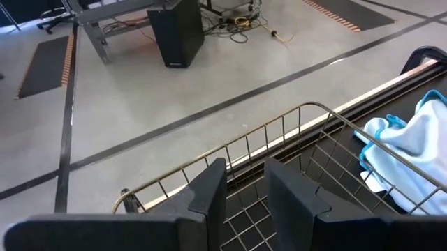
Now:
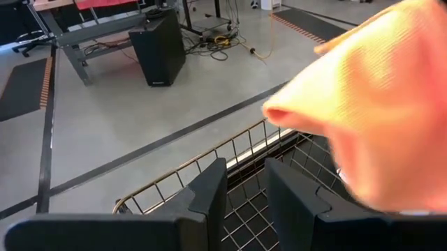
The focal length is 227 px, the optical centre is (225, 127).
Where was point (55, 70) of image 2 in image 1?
[76, 48]
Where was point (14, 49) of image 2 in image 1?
[38, 26]
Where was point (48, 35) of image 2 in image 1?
[70, 13]
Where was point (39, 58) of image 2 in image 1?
[61, 36]
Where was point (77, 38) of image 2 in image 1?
[96, 16]
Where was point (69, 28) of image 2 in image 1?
[89, 6]
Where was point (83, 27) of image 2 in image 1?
[103, 5]
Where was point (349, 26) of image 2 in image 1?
[379, 8]
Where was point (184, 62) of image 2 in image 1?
[202, 43]
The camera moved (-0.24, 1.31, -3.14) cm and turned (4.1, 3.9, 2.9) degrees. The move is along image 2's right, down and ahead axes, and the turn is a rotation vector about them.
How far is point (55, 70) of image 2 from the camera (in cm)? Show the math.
In image 1: (76, 48)
Lens distortion: small
Corrected for the turn = (76, 48) rotated by (-4.1, -3.9, -2.9) degrees = (53, 71)
Parallax in x = 53 - 55 = -2 px, too small to triangulate
Depth ≈ 278.6 cm
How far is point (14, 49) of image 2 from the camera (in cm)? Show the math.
In image 1: (38, 26)
Lens distortion: small
Corrected for the turn = (38, 26) rotated by (-4.1, -3.9, -2.9) degrees = (12, 50)
Parallax in x = 12 - 14 = -2 px, too small to triangulate
Depth ≈ 337.1 cm
